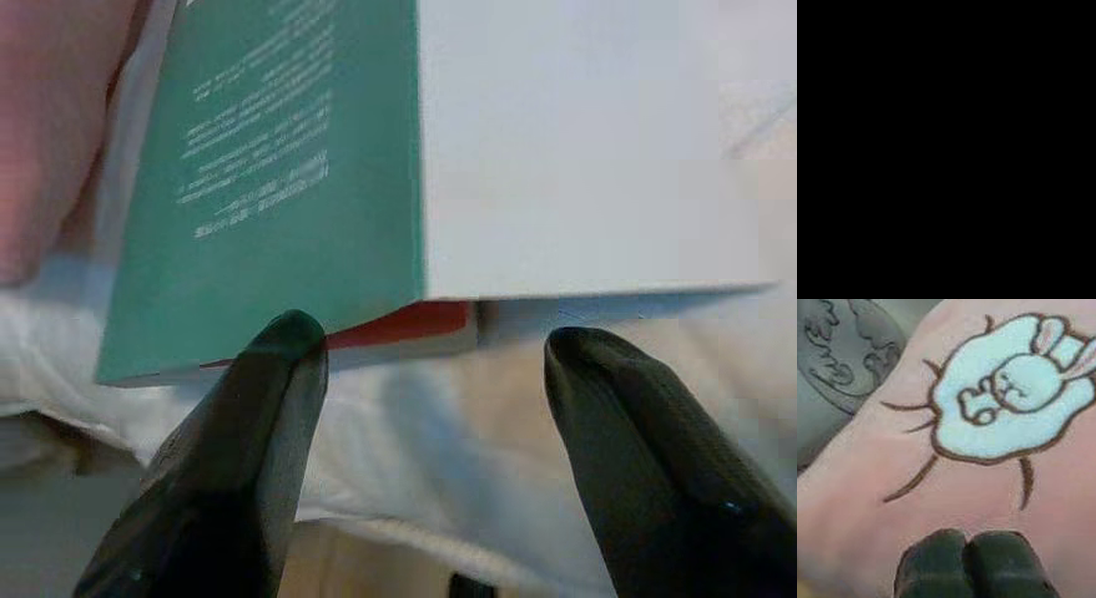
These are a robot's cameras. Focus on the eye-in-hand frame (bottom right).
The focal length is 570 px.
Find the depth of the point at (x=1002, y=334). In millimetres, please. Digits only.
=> 263
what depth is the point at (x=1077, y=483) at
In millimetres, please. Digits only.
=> 193
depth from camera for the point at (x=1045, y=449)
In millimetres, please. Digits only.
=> 205
